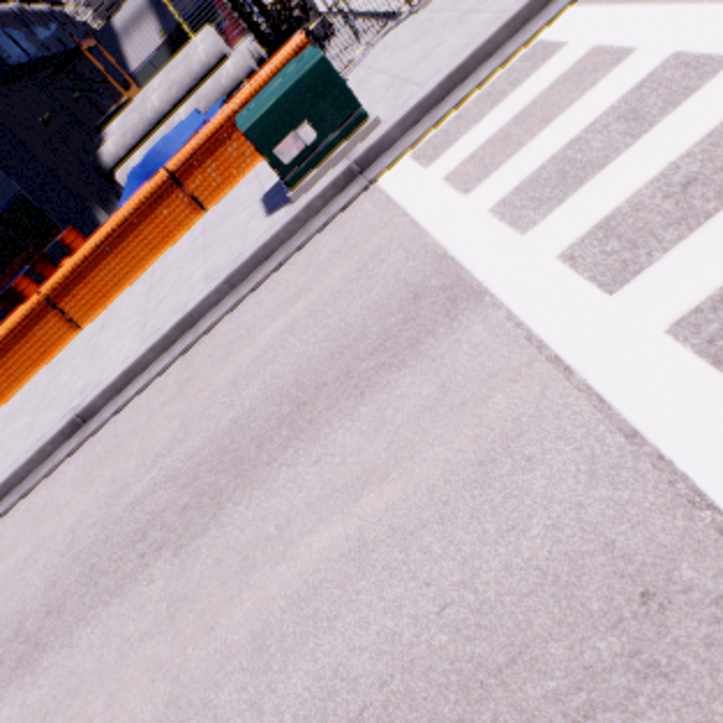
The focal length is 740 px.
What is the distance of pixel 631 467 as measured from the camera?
11.5 ft

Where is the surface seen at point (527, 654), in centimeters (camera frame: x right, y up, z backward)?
(72, -129, -310)

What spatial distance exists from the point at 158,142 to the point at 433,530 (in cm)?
2061

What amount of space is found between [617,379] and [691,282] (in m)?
0.71

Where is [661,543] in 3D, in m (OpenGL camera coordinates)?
(1.27, -0.79, -3.09)

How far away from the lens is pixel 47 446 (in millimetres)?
10165

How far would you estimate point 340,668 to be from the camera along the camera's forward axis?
3750 mm

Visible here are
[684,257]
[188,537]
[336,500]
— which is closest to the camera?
[684,257]

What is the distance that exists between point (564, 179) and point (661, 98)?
88 centimetres

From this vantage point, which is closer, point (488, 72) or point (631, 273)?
point (631, 273)

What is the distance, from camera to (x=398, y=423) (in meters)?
5.09

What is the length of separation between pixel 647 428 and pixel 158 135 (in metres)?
23.0

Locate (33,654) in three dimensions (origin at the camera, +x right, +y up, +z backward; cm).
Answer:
(-296, -266, -629)

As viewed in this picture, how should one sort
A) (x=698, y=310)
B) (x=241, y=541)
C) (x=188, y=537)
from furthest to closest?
(x=188, y=537) > (x=241, y=541) > (x=698, y=310)

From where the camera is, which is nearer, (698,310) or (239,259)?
(698,310)

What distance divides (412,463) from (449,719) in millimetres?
1810

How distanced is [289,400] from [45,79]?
2562 cm

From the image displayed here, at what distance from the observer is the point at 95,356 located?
11735mm

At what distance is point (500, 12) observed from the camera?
9680 mm

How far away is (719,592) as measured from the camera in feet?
9.10

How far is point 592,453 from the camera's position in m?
3.72

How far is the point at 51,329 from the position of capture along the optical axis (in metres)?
14.0

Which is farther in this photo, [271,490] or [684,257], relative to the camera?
[271,490]
